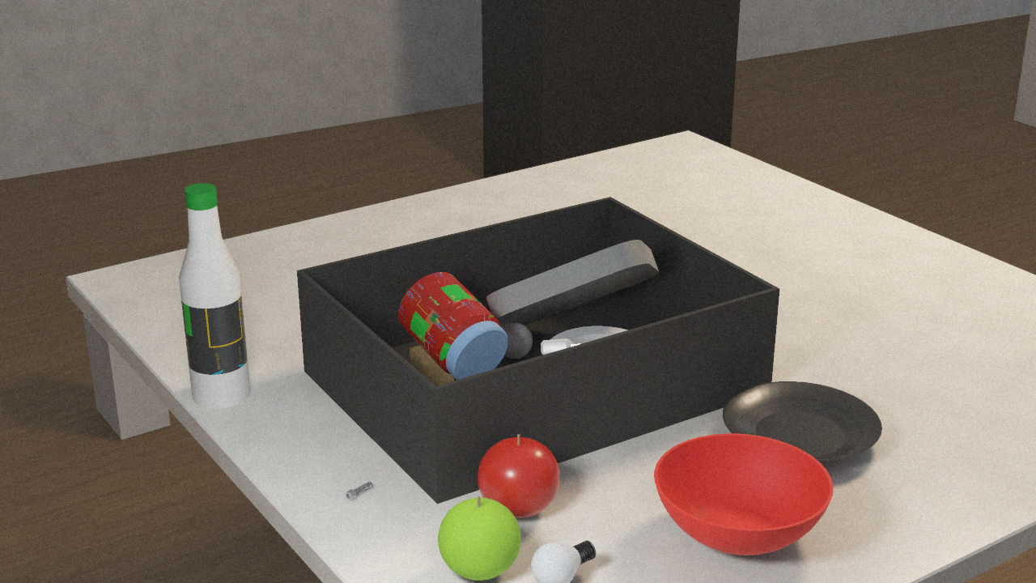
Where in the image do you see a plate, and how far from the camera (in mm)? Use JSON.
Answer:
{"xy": [805, 418], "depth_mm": 1435}

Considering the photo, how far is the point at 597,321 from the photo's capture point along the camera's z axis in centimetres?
163.8

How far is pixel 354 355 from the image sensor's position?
1398 mm

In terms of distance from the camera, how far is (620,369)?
53.71 inches

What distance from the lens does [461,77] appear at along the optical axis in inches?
178.56

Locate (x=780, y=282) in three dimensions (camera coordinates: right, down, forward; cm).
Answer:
(32.2, -1.0, 173.9)

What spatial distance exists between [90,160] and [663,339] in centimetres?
304.6

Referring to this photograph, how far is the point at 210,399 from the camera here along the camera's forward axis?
1.46 meters

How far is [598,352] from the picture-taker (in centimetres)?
134.1

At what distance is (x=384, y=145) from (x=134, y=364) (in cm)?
269.0

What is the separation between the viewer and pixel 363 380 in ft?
4.56

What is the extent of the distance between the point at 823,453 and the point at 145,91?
122.31 inches

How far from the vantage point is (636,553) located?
4.048 ft

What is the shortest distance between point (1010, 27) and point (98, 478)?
4144 millimetres

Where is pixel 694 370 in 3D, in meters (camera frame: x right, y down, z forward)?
(0.176, 0.079, 1.419)

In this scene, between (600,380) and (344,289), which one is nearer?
(600,380)

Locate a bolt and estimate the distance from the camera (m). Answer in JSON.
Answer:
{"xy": [358, 491], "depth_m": 1.312}

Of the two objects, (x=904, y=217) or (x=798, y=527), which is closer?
(x=798, y=527)

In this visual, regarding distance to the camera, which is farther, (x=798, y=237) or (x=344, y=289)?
(x=798, y=237)
